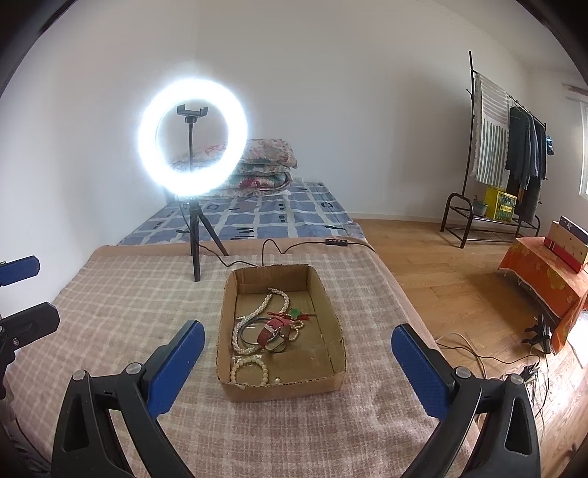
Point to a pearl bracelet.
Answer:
[250,370]

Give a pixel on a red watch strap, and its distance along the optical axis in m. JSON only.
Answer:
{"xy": [270, 329], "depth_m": 0.325}

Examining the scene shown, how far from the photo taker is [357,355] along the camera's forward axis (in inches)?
13.59

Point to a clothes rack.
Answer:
(515,154)

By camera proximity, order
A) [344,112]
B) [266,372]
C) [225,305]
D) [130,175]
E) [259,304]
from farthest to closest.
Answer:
[344,112] → [130,175] → [259,304] → [225,305] → [266,372]

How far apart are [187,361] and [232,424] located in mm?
235

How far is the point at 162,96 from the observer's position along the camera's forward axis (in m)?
0.340

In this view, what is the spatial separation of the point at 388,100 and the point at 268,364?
1935 mm

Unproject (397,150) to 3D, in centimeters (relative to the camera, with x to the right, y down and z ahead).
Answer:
(84.4, -87.8, 160.3)

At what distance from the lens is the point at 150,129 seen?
0.385m

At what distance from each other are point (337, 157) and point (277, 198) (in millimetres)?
736

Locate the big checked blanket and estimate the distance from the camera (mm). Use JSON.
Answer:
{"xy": [110, 294], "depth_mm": 439}

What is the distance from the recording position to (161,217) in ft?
3.330

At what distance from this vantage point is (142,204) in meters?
0.945

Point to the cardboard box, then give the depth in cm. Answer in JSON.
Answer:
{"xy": [333, 382], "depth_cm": 25.8}

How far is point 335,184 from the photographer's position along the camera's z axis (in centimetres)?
174.3

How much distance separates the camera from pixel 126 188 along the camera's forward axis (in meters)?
0.792

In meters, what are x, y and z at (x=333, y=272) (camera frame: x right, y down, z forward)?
(0.096, 0.041, 0.566)

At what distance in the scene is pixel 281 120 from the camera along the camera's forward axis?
1.475m

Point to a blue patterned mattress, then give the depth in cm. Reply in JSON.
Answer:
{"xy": [257, 217], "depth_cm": 97.0}

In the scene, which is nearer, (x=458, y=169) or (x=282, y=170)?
(x=282, y=170)

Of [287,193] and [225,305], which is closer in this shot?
[225,305]

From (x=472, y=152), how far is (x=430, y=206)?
71.1cm
